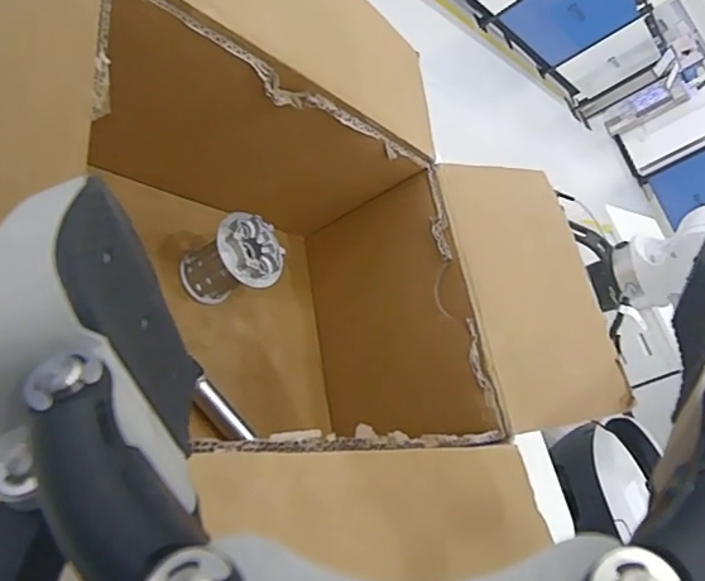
Compare the depth of the surface at (339, 196) and the surface at (504, 553). Which is farther? The surface at (339, 196) is further.
what depth is the surface at (460, 39) at About 346.6 cm.
The surface at (288, 109) and the surface at (254, 390): which of them is farther from the lens? The surface at (254, 390), by depth.
The surface at (188, 262) — depth? Estimated at 45.9 cm.
In this picture, how far from the camera is the surface at (252, 149)? 44.5 cm from the camera.
What distance separates the surface at (504, 553) from the surface at (288, 109)? approx 30.8 cm
